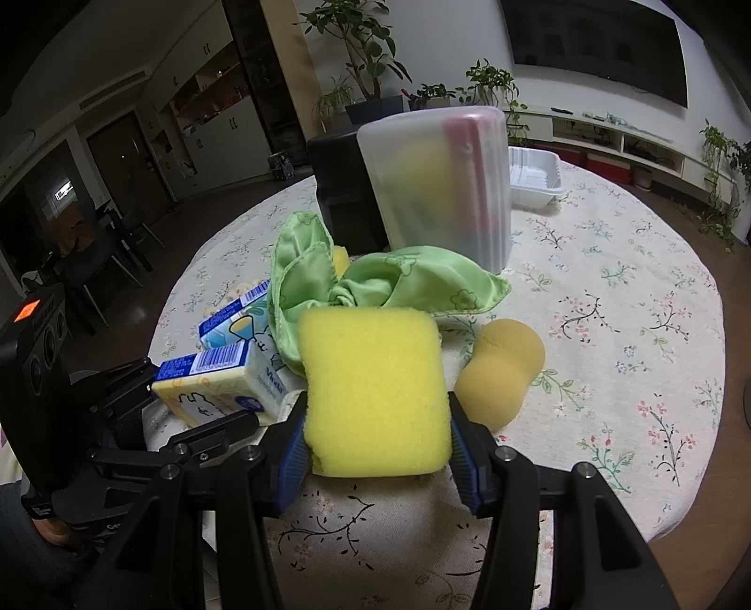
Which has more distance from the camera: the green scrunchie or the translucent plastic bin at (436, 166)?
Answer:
the translucent plastic bin
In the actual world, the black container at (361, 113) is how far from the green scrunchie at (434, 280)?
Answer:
approx. 2.096 metres
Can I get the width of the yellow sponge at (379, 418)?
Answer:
approx. 0.047 metres
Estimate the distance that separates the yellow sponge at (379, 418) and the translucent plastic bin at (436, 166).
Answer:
approx. 0.154 metres
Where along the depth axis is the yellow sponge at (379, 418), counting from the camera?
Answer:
approx. 0.089 metres
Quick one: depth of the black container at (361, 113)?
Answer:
approx. 1.614 metres
